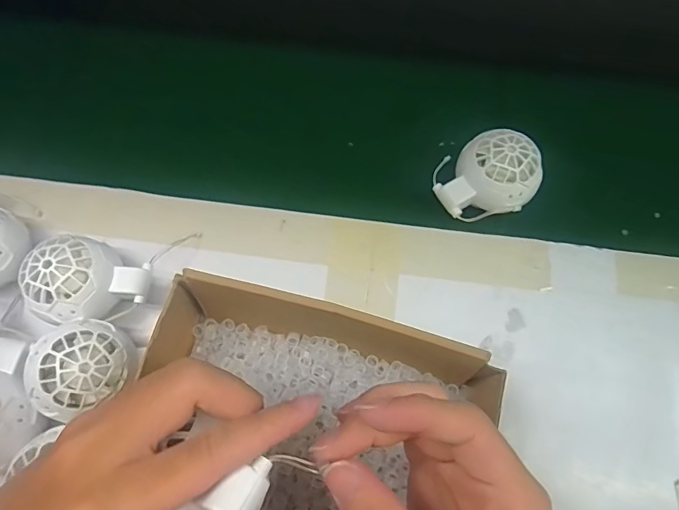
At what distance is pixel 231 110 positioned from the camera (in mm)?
580

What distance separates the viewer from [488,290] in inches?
13.77

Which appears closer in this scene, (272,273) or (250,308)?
(250,308)

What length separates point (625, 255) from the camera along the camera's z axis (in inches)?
14.14

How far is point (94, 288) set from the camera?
0.308 metres

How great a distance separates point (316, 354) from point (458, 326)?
10.8 cm

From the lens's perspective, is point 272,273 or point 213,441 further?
point 272,273

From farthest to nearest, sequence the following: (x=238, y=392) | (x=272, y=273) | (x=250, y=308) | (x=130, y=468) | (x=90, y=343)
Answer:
(x=272, y=273), (x=250, y=308), (x=90, y=343), (x=238, y=392), (x=130, y=468)

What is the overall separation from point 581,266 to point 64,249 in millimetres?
371

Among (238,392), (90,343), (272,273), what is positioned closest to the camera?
(238,392)

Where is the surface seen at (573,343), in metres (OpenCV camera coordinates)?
(0.171, 0.064, 0.337)

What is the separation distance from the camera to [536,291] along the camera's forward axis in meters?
0.349

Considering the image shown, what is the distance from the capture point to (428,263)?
1.163ft

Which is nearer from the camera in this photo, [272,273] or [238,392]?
[238,392]

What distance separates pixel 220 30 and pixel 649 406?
1.825 feet

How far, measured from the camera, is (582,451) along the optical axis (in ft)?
1.039

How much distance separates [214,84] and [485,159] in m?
0.366

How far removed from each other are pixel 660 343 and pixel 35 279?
0.434 metres

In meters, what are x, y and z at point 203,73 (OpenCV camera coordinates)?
(-0.163, -0.217, 0.559)

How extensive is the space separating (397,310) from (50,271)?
23.7 centimetres

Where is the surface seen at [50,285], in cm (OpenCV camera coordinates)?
(-18.6, 1.9, 29.9)

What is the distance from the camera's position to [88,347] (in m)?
0.281

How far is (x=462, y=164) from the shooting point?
0.364 meters
